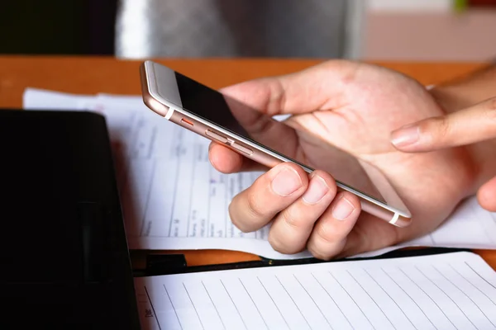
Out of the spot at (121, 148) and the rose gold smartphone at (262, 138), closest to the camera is the rose gold smartphone at (262, 138).
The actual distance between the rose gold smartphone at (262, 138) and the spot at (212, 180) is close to 6.8cm.
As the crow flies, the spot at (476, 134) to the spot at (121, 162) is 18.4cm.
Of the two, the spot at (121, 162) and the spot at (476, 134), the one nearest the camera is the spot at (476, 134).
